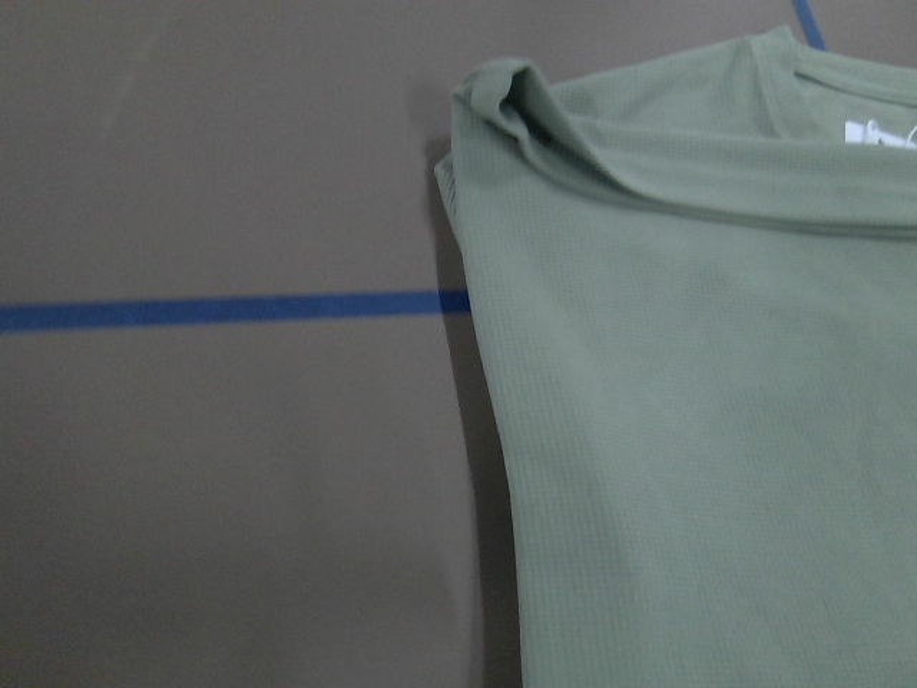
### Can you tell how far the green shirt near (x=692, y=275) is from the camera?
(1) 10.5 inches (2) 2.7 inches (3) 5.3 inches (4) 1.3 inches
1

